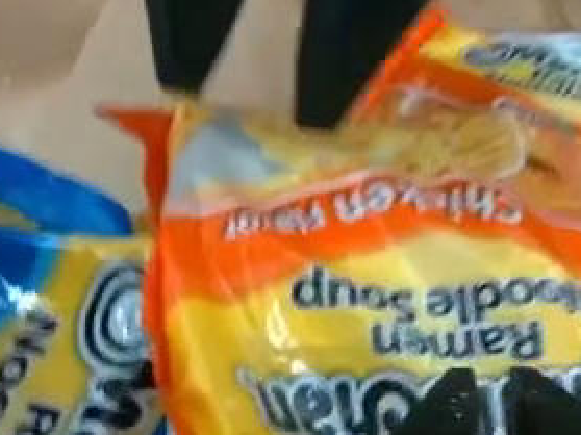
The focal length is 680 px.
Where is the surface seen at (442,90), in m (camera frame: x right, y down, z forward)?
(0.054, -0.045, 0.236)

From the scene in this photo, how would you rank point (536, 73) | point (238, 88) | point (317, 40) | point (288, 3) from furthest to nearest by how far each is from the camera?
point (288, 3), point (238, 88), point (536, 73), point (317, 40)

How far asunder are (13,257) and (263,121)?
63mm

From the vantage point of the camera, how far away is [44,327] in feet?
0.464

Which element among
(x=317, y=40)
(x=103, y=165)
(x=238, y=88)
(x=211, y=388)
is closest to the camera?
(x=211, y=388)

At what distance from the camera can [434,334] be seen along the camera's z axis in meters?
0.136

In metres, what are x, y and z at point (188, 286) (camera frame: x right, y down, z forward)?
(-0.019, 0.013, 0.135)

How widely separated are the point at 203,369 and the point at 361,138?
0.075m

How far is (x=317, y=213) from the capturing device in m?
0.151

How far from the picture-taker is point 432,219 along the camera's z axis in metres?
0.152

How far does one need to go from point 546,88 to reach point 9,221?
172 mm

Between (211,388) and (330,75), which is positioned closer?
(211,388)

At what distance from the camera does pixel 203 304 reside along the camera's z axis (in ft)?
0.436

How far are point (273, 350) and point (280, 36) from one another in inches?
9.73

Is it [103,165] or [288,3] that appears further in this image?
[288,3]

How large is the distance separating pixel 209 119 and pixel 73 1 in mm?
207

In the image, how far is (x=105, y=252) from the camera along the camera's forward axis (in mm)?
144

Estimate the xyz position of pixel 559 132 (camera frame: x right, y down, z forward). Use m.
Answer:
(0.078, -0.025, 0.189)

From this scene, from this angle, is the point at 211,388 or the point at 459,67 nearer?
the point at 211,388

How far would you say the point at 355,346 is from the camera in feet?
0.440

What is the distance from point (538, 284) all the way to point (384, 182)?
1.69 inches

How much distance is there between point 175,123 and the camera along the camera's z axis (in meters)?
0.171

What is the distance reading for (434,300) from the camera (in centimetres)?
14.0
